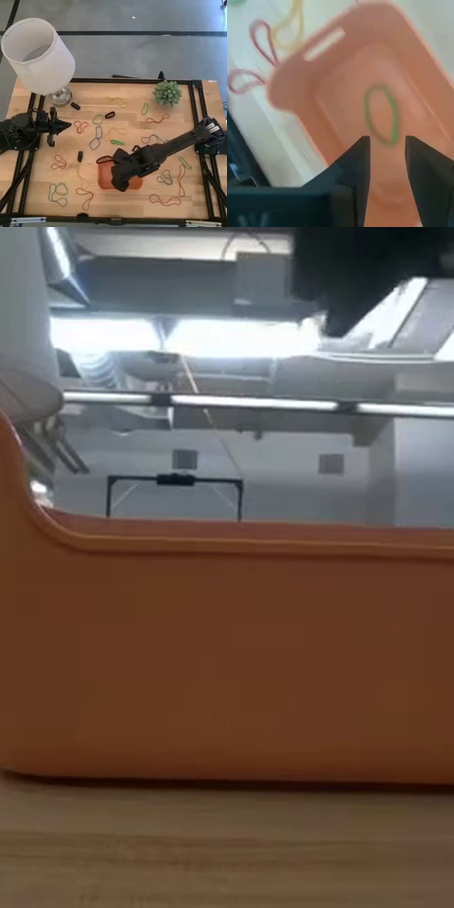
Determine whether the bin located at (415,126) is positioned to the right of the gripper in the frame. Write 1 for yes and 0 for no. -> 1
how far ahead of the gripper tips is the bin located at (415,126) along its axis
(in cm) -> 12.4
